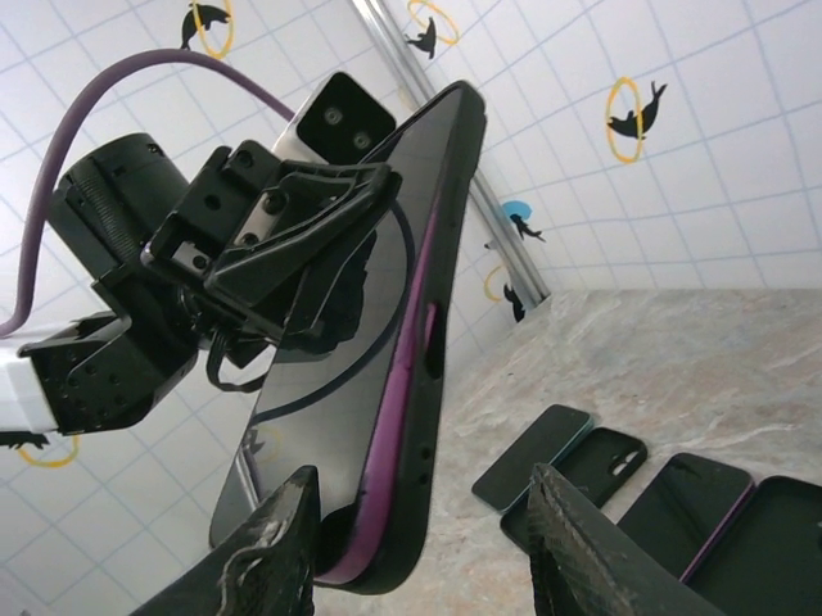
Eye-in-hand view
If the image were rotated by two quarter turns, would the black phone case at 763,567 sit on the left or right?
[a] left [b] right
a

Suppose the image is cut down the middle and the two halves trade places. Would the glossy black phone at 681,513 then sit in the left-hand half?
[a] no [b] yes
b

